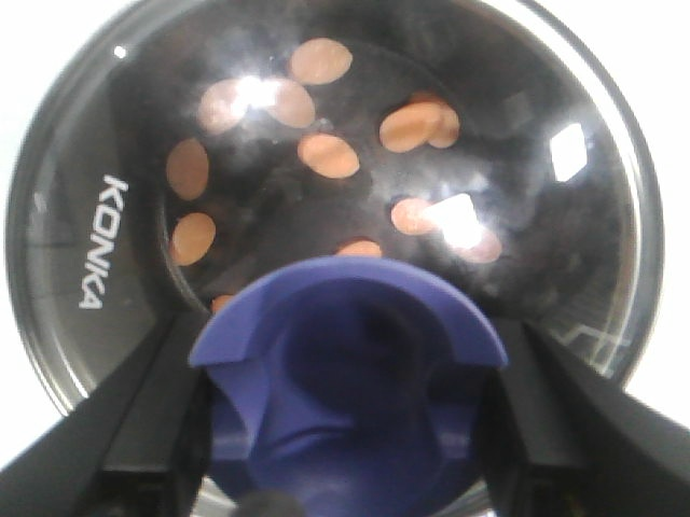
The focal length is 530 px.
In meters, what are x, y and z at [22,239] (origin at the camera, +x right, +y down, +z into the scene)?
(-0.117, 0.002, 0.193)

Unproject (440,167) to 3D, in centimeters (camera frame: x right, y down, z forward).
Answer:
(4.0, -2.9, 22.6)

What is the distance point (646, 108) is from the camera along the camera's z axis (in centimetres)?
23.3

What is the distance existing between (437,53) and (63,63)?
151mm

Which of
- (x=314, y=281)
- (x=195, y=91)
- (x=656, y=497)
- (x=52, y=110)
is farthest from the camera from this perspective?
(x=195, y=91)

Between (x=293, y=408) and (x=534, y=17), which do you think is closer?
(x=293, y=408)

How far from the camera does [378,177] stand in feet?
0.74

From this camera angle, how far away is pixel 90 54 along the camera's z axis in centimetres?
19.6

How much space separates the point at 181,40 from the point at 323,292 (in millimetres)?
147

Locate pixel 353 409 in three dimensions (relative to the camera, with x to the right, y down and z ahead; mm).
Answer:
(1, 36, 110)

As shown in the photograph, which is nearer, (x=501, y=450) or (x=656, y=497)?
(x=656, y=497)

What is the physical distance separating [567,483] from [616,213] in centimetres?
15.9

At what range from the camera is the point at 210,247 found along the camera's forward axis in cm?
22.9

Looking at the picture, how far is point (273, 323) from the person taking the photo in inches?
3.84

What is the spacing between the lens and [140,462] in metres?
0.08

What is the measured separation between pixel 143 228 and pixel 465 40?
0.15m

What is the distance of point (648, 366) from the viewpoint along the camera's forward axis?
0.26 metres

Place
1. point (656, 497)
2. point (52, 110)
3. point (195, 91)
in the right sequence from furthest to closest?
point (195, 91)
point (52, 110)
point (656, 497)

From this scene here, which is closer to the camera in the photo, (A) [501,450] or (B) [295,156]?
(A) [501,450]

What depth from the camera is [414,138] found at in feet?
0.73

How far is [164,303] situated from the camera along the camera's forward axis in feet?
0.74

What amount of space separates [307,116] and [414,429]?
0.478 ft

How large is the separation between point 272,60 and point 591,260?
0.15 metres
